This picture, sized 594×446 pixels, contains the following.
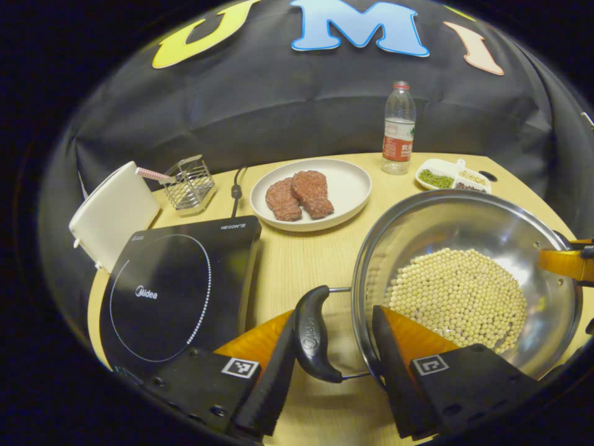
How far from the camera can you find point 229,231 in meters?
0.241

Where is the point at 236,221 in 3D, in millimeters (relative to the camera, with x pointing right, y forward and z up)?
(-81, 255, 3)

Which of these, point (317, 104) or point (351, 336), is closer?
point (351, 336)

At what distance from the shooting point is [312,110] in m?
0.406

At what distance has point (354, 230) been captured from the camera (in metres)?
0.270

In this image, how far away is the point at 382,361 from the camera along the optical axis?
79mm

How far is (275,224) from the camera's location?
0.917ft

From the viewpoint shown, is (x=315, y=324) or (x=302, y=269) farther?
(x=302, y=269)

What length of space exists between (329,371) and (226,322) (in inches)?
3.97

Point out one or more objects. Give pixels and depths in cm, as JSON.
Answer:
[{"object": "meat plate", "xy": [344, 186], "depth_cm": 34.5}, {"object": "induction cooktop", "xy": [177, 285], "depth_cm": 18.3}]

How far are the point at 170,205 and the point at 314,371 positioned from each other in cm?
52.7

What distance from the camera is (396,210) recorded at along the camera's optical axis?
0.564 feet

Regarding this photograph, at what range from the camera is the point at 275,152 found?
1.617ft

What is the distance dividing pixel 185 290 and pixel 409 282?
0.791 ft

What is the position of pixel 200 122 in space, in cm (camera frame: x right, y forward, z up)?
(-26.9, 41.2, 29.4)

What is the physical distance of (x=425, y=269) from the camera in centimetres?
18.1

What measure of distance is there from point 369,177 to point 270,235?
191 millimetres

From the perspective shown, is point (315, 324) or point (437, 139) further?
point (437, 139)
